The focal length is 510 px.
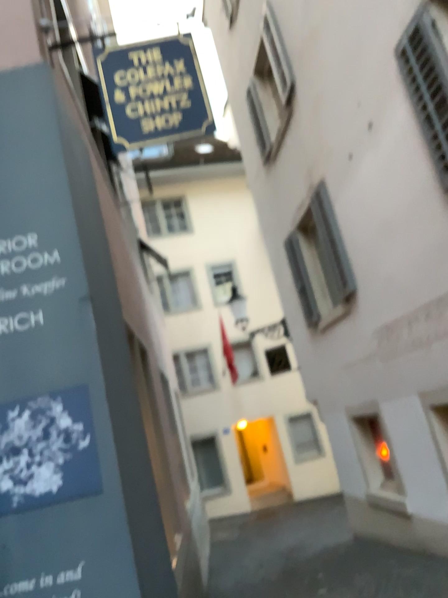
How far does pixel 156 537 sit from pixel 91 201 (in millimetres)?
2103

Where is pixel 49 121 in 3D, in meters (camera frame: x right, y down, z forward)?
(-1.00, -0.98, 2.90)

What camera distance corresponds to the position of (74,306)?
8.47ft

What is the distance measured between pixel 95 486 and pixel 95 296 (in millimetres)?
947

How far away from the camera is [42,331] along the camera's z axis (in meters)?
2.56

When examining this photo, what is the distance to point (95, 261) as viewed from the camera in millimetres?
2945

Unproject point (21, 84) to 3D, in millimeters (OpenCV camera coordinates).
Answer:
(-1189, -1227, 2979)

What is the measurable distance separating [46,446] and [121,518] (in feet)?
1.60

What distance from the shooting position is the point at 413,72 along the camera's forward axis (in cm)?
416

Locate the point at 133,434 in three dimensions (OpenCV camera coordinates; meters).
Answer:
(-0.50, 0.80, 2.84)

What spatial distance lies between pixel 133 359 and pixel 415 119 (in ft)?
10.6

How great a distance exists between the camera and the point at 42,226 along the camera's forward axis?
2727 millimetres

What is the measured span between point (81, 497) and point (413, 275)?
12.2 feet

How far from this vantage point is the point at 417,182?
4504mm

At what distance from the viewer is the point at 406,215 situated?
478cm

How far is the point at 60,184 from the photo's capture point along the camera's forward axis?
9.20 ft

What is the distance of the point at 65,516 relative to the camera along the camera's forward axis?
230 centimetres
